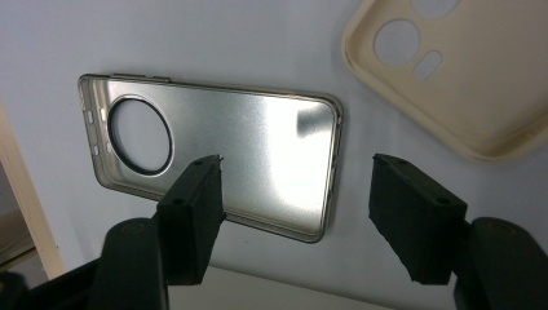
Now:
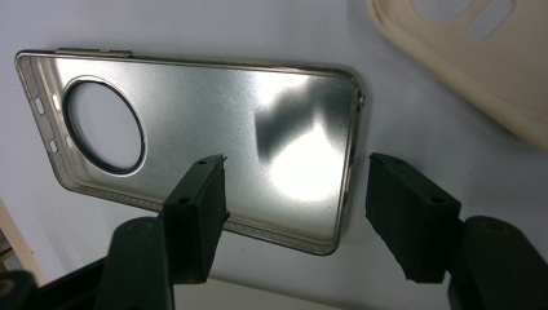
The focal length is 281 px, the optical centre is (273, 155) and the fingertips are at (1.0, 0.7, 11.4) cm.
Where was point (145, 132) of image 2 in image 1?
[173, 140]
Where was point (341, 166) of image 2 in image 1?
[325, 169]
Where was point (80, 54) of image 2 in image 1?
[129, 79]
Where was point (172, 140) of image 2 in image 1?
[195, 147]
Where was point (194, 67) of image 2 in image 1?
[217, 91]
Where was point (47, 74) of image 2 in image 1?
[99, 92]
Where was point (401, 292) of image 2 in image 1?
[384, 281]
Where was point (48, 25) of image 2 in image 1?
[106, 55]
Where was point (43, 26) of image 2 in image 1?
[102, 56]
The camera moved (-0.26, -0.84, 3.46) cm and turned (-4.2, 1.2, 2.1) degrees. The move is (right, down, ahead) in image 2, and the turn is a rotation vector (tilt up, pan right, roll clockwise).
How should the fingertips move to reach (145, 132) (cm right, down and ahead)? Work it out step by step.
Match in image 1: (173, 140)
Lens distortion: small
With the camera's turn undone = (173, 140) rotated by (4.2, -1.2, -2.1) degrees = (165, 123)
Disparity in x = 165 - 145 = 20 px
Pixels from centre = 165 - 273 = -108 px
Depth = (focal length * move right - pixels from centre * move ahead) / disparity = (281 * (-0.26) - (-108) * 3.46) / 20 = (-73.06 - (-373.68)) / 20 = 300.62 / 20 = 15.0 cm
Right of the camera = (x - centre x) * depth / focal length = (145 - 273) * 15.0 / 281 = -6.8 cm
Down from the camera = (y - centre y) * depth / focal length = (132 - 155) * 15.0 / 281 = -1.2 cm
Offset = (right, down, depth) - fingertips = (-6.8, -1.2, 15.0) - (1.0, 0.7, 11.4) = (-7.8, -1.9, 3.6) cm
Between the fingers? no
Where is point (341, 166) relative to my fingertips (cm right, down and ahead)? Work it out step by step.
Match in image 1: (325, 169)
Lens distortion: small
With the camera's turn undone = (325, 169) rotated by (4.2, -1.2, -2.1) degrees = (319, 147)
Disparity in x = 319 - 341 = -22 px
Pixels from centre = 319 - 273 = 46 px
Depth = (focal length * move right - pixels from centre * move ahead) / disparity = (281 * (-0.26) - 46 * 3.46) / (-22) = (-73.06 - 159.16) / (-22) = -232.22 / (-22) = 10.6 cm
Right of the camera = (x - centre x) * depth / focal length = (341 - 273) * 10.6 / 281 = 2.6 cm
Down from the camera = (y - centre y) * depth / focal length = (166 - 155) * 10.6 / 281 = 0.4 cm
Offset = (right, down, depth) - fingertips = (2.6, 0.4, 10.6) - (1.0, 0.7, 11.4) = (1.6, -0.3, -0.8) cm
Between the fingers? yes
